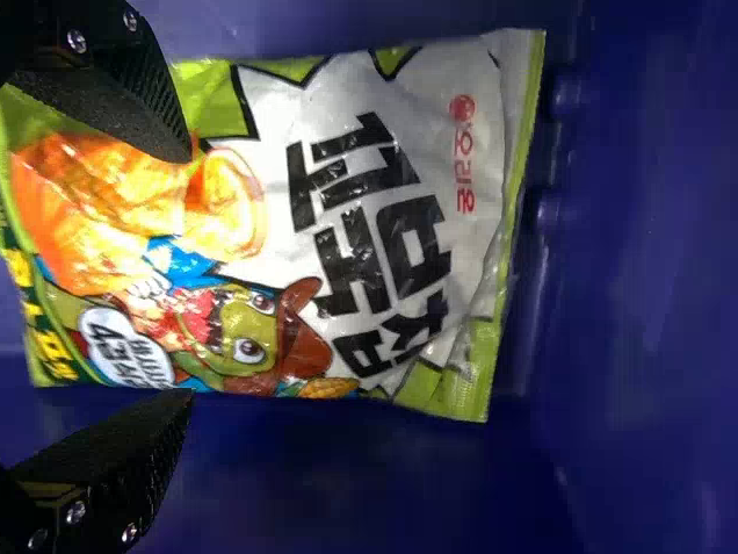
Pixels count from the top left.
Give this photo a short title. Snack packet in a blue bin
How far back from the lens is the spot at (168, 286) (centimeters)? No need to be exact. 19 centimeters
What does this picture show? A colourful snack packet with Korean writing and a cartoon character lies in a blue container, with two dark gripper fingers at the left.
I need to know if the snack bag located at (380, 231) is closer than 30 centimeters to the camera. yes
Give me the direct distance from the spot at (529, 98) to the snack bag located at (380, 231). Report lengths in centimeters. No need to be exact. 8 centimeters
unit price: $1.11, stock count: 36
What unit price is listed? The unit price listed is $1.11.
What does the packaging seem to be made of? Shiny plastic film
